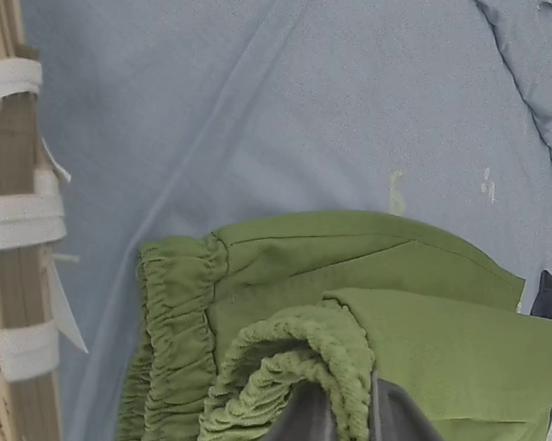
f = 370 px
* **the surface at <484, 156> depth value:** 14.7 in
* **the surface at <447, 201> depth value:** 12.1 in
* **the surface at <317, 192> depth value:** 8.0 in
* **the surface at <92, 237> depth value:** 5.2 in
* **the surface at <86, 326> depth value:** 5.1 in
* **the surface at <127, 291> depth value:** 5.4 in
